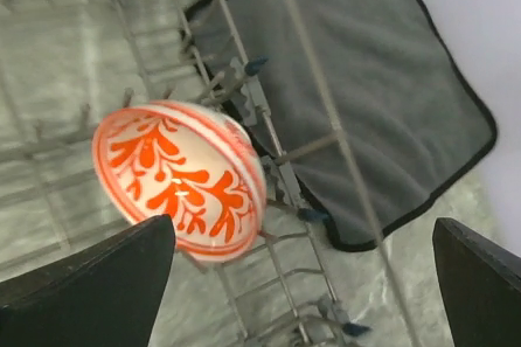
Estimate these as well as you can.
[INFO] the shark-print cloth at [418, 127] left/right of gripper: right
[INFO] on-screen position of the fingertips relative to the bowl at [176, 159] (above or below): below
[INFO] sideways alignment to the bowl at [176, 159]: left 9.4 cm
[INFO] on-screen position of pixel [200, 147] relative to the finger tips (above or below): above
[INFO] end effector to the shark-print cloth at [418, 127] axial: 27.7 cm
